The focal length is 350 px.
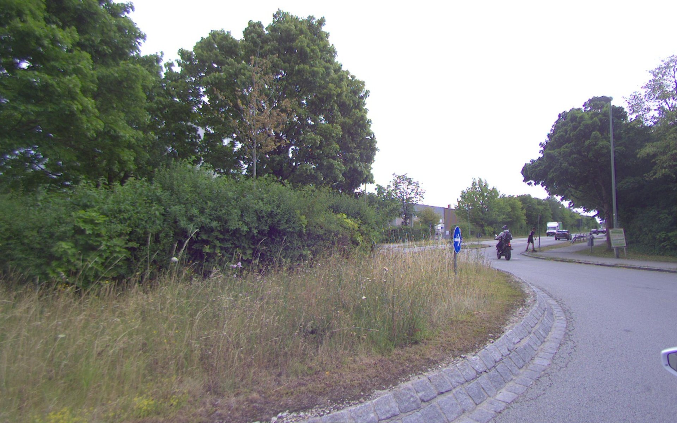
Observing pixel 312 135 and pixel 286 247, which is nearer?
pixel 286 247

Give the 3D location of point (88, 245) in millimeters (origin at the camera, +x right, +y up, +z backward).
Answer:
(-3763, -443, -5168)

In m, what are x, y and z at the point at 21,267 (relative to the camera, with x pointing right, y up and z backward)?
(-4.48, -0.71, -4.86)

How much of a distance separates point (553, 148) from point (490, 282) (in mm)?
18346

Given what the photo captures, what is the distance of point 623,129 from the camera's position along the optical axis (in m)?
22.0

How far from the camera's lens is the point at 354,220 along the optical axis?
910 centimetres

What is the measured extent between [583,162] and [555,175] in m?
4.28

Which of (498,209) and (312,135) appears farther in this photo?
(498,209)

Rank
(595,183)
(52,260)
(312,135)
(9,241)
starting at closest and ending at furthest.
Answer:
(52,260) < (9,241) < (312,135) < (595,183)

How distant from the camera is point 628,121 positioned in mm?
19113

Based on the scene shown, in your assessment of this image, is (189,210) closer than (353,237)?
Yes

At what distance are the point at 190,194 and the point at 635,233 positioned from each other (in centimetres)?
2506

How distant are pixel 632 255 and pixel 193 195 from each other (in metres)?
20.1

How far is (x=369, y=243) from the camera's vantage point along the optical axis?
9291mm

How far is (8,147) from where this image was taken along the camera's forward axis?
20.2 feet

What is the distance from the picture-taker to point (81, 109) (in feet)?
21.8

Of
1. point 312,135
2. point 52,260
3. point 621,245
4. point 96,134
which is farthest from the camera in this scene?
point 621,245

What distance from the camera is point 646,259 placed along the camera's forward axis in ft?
49.8

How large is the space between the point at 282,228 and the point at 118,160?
501 centimetres

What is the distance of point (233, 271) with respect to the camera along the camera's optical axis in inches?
233

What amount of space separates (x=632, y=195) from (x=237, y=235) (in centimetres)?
2706

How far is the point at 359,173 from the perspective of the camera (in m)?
14.1

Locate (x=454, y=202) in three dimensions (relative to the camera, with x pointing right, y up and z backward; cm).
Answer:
(2240, 224, -6863)
